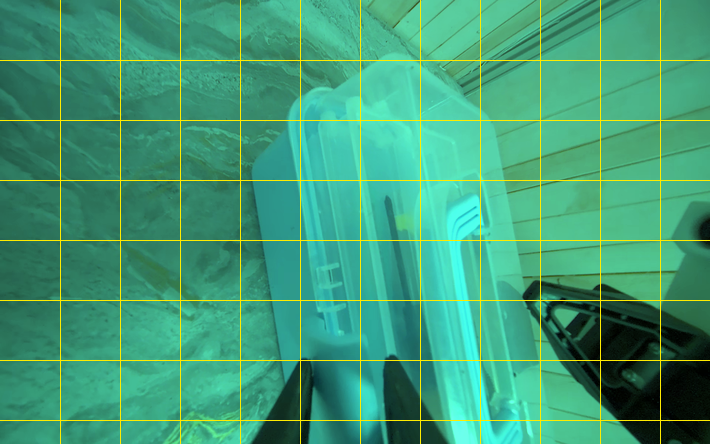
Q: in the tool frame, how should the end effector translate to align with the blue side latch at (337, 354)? Jog 0.3 cm left and 0.7 cm up.
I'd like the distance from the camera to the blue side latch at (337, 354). Roughly 9.3 cm.
